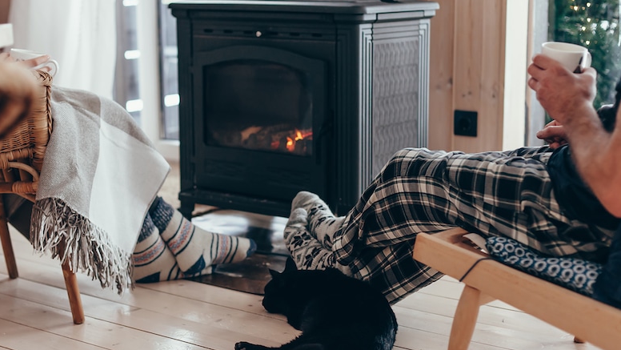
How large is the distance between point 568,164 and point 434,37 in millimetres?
1461

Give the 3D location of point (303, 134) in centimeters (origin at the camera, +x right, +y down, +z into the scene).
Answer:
(-2, -12, 238)

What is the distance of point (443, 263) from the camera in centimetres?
140

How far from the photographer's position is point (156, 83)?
368cm

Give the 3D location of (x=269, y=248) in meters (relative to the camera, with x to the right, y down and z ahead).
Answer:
(-0.13, 0.24, 2.46)

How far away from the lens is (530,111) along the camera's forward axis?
281 cm

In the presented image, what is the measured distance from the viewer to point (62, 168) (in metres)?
1.79

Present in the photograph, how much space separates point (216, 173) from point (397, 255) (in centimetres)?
100

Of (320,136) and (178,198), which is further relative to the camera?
(178,198)

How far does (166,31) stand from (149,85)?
27cm

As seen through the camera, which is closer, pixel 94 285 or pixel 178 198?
pixel 94 285

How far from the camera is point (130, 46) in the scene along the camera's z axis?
363 cm

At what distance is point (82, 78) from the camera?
3.07 meters

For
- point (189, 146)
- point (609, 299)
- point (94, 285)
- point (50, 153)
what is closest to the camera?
point (609, 299)

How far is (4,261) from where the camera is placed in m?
2.37

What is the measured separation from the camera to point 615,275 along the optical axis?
3.95 ft

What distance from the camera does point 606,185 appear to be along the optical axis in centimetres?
119

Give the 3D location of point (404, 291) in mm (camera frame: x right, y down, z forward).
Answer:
(216, 267, 1760)

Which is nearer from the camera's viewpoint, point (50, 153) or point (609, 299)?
point (609, 299)

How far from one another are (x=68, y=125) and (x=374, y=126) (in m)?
0.91

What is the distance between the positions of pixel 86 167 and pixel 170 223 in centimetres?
38

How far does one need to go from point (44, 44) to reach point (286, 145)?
124 cm

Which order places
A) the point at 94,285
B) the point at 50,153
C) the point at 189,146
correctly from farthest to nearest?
the point at 189,146, the point at 94,285, the point at 50,153
